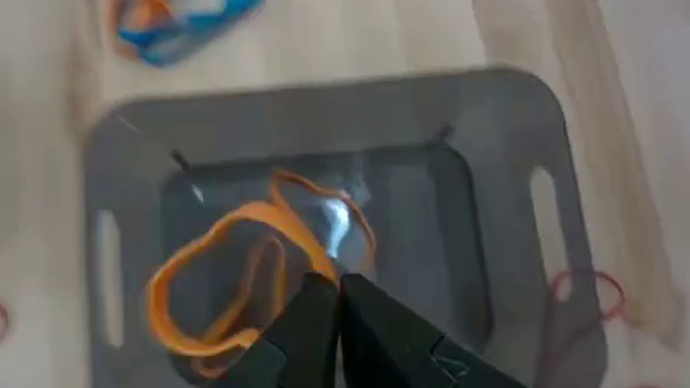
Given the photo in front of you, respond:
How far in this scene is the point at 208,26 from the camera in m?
0.281

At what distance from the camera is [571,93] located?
30.5cm

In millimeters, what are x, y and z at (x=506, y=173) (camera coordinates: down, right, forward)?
(-11, 90, 291)

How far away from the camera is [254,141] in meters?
0.251

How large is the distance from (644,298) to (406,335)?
26.8 centimetres

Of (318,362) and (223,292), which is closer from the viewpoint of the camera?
(318,362)

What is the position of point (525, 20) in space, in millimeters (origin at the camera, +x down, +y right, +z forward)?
(-103, 107, 310)

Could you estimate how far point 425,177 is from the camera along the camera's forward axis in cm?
28.5

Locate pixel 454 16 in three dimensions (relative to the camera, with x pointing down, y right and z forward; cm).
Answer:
(-10.5, 6.4, 30.4)

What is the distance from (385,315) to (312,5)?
0.250 meters

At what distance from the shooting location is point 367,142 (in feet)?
0.926

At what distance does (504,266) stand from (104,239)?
22.0 cm

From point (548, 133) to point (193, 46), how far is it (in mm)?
193

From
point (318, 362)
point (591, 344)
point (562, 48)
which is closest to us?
point (318, 362)

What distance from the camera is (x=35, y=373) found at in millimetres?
241

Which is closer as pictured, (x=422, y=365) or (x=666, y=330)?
(x=422, y=365)

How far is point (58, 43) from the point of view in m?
0.271

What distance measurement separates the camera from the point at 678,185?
30.4cm

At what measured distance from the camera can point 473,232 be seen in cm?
28.3

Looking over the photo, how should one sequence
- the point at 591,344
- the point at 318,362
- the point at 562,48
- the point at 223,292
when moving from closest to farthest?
the point at 318,362 → the point at 223,292 → the point at 591,344 → the point at 562,48

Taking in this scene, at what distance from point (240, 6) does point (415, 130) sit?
0.122 meters

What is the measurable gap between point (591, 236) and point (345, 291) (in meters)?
0.240

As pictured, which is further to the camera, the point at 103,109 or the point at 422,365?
the point at 103,109
